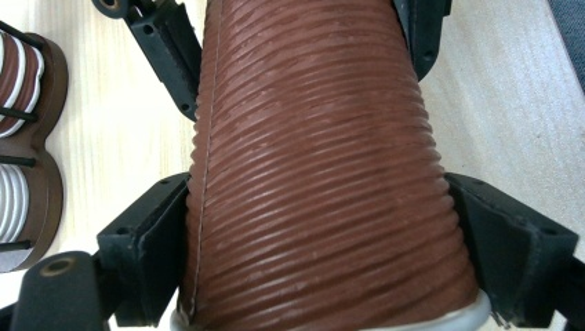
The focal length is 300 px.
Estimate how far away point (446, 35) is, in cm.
15.4
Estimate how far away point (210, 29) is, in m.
0.084
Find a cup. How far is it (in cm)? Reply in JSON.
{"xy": [318, 138], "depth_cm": 6.0}
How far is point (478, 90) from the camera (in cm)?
14.6
